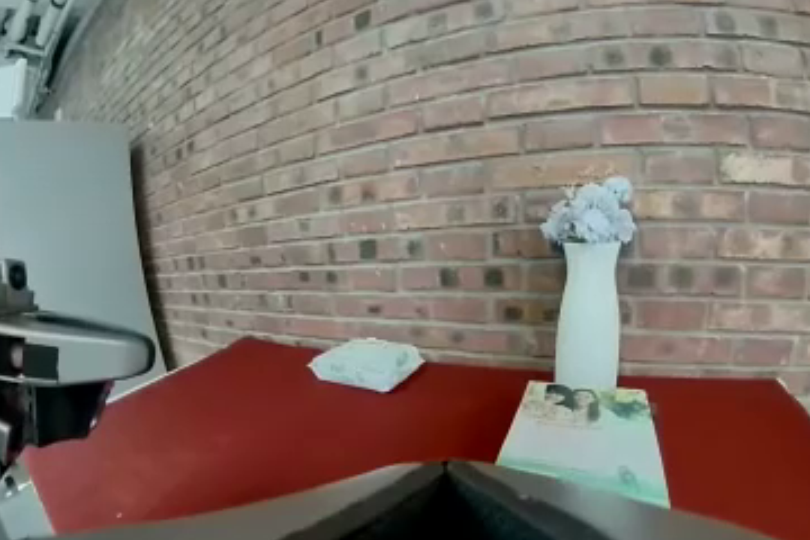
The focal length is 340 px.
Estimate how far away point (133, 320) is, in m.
0.94
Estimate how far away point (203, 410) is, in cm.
50.6
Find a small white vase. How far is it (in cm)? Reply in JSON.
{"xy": [586, 361], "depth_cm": 45.4}
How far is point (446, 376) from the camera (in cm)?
60.4
